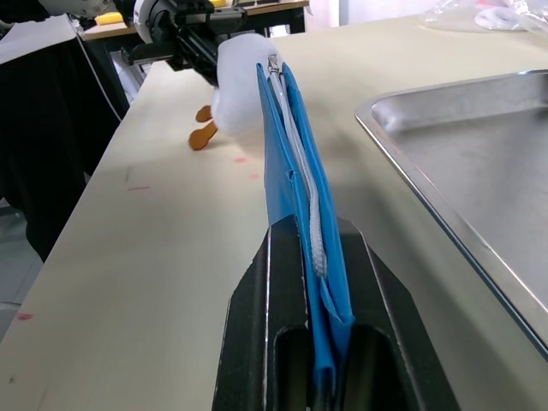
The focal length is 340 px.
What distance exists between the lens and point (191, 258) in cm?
18.1

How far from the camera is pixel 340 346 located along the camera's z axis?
5.8 cm

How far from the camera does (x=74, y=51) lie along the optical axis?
791mm

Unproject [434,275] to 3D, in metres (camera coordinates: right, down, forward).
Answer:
(0.072, 0.032, 0.148)

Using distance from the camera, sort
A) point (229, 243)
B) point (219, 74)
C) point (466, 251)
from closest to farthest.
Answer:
point (466, 251) < point (229, 243) < point (219, 74)

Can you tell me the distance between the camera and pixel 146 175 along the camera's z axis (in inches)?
10.66

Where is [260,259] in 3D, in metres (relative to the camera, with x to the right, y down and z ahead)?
(-0.003, 0.012, 0.071)

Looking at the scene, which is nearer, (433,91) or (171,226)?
(171,226)

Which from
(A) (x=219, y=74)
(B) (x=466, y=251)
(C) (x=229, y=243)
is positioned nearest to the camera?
(B) (x=466, y=251)

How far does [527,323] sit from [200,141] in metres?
0.255

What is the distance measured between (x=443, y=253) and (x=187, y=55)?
0.250 meters

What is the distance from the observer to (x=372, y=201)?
197mm

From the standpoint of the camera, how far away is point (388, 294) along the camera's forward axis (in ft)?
0.207

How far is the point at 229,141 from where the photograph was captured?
295 mm

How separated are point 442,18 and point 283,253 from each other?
65.1 centimetres

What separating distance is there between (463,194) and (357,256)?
152 millimetres

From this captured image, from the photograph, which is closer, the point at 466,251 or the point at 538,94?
the point at 466,251

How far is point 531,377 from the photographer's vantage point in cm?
10.9

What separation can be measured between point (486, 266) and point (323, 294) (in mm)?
103

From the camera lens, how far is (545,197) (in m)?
0.181

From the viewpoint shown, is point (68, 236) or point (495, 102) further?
point (495, 102)

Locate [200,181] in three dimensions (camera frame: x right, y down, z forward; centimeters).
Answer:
(-5.3, -1.6, 24.8)

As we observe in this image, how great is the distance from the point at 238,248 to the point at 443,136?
0.178 m
